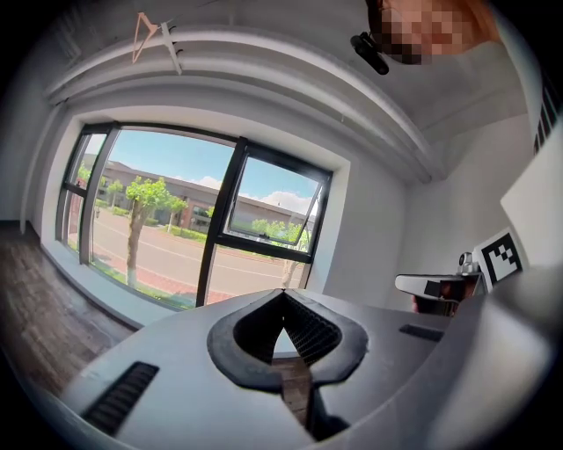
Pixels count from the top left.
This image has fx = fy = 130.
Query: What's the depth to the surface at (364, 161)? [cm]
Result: Roughly 104.2 cm.
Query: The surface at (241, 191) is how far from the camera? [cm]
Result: Roughly 122.0 cm.
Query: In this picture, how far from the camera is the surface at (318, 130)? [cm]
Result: Roughly 90.9 cm.
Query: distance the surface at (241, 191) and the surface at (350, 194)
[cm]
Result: Roughly 97.0 cm.
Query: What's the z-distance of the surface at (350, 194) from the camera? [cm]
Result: Roughly 98.9 cm.
